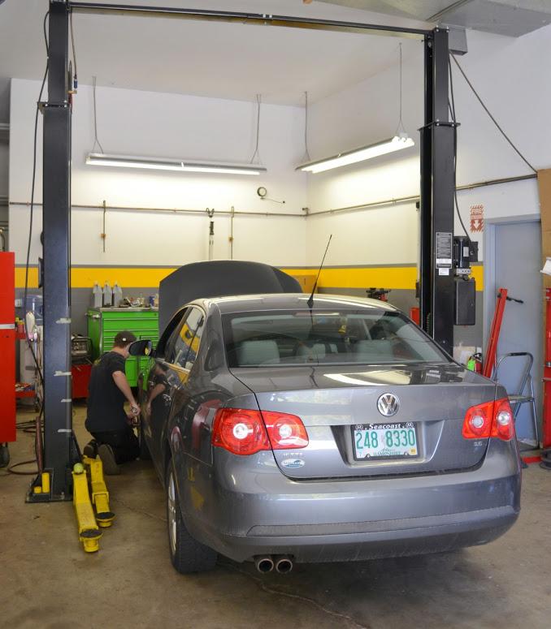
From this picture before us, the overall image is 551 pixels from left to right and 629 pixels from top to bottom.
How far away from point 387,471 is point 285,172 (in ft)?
28.2

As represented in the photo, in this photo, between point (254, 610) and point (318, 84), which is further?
point (318, 84)

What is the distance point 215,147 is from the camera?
402 inches

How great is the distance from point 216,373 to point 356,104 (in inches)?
285

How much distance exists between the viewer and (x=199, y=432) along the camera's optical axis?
2803 mm

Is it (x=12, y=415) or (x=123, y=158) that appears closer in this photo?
(x=12, y=415)

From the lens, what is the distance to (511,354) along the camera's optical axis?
6.12m

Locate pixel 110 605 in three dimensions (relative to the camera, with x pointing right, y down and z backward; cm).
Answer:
(-72, 127, -296)

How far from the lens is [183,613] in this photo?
2.89 m

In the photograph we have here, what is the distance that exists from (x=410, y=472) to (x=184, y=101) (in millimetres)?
8519

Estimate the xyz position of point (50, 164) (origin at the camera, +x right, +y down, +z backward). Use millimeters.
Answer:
(-1517, -1015, -4586)

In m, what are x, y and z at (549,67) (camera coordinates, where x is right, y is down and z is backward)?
(2.48, -2.24, -6.15)

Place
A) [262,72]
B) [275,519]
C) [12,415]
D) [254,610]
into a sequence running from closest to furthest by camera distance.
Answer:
[275,519], [254,610], [12,415], [262,72]

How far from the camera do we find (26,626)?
9.10ft

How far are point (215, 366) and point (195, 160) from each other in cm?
722

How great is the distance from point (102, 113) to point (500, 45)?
5.52 metres

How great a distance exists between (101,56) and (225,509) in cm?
718

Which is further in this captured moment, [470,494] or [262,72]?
[262,72]

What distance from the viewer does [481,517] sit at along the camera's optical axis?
2.67 meters

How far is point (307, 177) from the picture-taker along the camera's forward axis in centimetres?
1084

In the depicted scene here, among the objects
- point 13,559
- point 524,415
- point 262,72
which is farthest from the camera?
point 262,72

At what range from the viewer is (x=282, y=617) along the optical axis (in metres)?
2.87

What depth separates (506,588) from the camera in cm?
320
